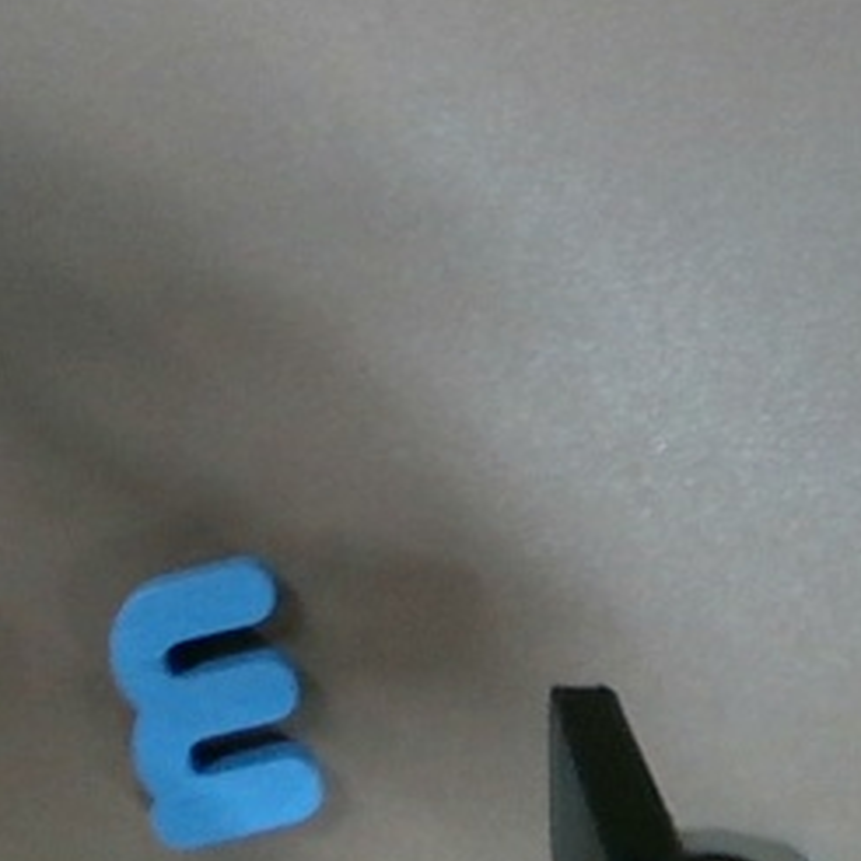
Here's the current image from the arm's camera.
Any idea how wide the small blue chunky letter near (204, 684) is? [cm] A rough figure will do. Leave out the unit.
2
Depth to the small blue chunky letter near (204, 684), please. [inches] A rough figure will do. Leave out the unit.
7
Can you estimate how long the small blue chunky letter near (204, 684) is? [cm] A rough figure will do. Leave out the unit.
4
